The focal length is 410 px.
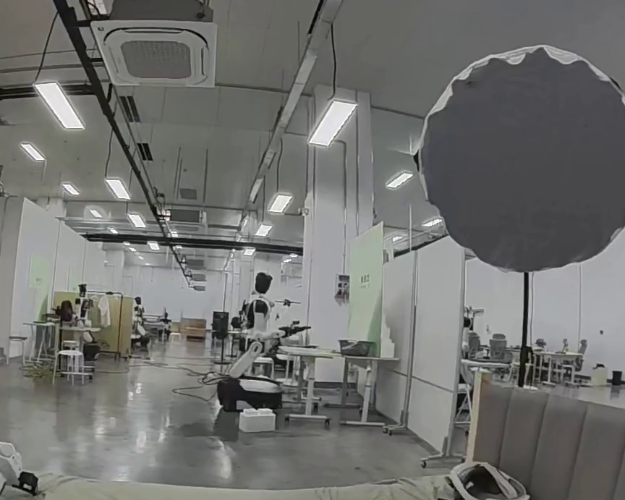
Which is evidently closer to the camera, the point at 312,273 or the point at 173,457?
the point at 173,457

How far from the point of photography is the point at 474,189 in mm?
1432

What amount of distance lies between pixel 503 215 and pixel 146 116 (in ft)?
25.50

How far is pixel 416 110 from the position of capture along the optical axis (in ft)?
24.37

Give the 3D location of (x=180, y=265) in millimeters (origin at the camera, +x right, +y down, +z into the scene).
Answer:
(-2582, 283, 7794)

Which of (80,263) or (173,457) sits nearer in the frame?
(173,457)

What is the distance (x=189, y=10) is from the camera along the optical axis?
9.812 ft

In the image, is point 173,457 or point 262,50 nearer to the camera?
point 173,457

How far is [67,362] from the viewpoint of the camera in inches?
205.52

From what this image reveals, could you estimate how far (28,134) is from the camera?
654.6 centimetres

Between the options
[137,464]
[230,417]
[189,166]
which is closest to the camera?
[137,464]

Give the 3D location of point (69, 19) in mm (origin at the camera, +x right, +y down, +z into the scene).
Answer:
(-2033, -2213, 2946)

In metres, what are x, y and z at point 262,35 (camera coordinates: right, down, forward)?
(-0.615, -3.275, 5.742)

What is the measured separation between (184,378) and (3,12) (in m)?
6.31

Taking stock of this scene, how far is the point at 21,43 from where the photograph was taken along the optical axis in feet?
15.66

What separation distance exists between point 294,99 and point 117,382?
4.83 m

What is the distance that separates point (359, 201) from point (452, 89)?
5791 millimetres

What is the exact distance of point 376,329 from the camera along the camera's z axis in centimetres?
428.4

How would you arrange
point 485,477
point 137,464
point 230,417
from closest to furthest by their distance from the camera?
1. point 485,477
2. point 137,464
3. point 230,417

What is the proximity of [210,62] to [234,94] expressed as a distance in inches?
153.59

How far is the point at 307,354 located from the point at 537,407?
3.37 m

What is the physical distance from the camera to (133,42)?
9.957ft

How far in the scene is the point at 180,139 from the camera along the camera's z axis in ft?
26.99
